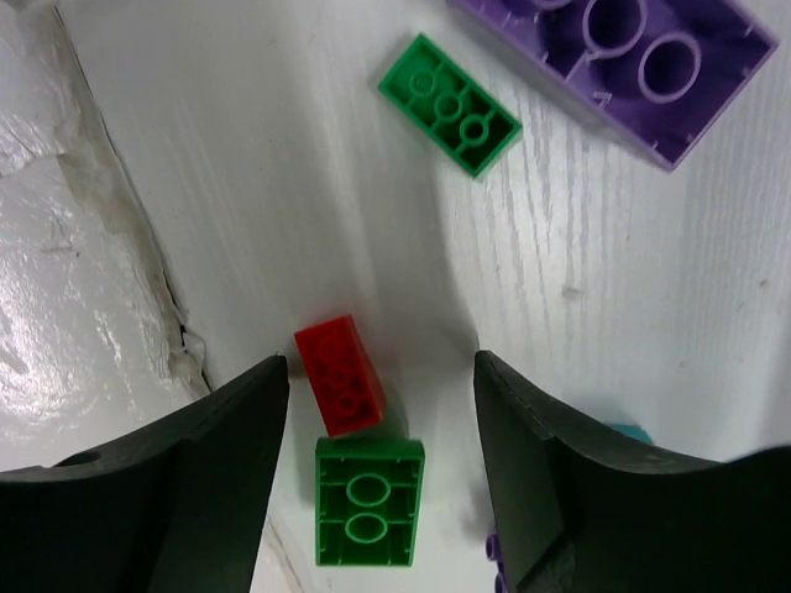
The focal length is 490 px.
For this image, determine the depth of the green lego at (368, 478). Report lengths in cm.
14.8cm
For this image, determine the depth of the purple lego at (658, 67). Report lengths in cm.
10.5cm
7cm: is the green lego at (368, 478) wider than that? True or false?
false
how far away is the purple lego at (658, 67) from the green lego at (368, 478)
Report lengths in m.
0.131m
